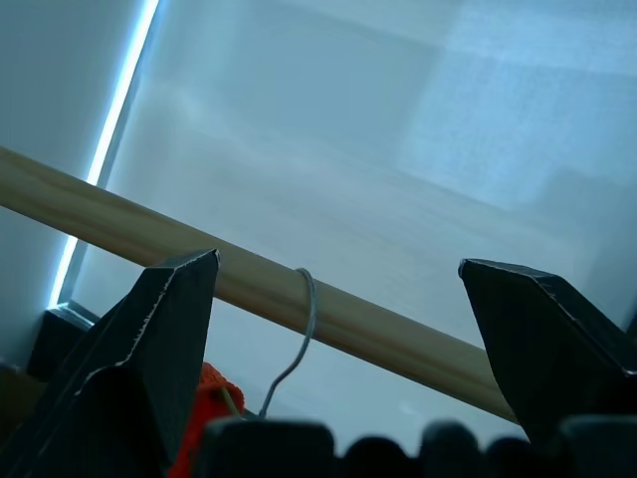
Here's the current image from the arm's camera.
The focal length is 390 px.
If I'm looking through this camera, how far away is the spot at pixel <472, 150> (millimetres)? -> 656 millimetres from the camera.
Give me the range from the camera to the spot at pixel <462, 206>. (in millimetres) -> That's 666 millimetres.
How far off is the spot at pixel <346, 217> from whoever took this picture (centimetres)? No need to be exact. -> Roughly 72 centimetres from the viewpoint.
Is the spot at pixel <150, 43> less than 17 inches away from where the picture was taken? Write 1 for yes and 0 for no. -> 0
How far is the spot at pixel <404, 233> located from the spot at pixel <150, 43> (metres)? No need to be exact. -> approx 0.65 metres
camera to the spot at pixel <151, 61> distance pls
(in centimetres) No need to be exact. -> Estimated at 82 centimetres.
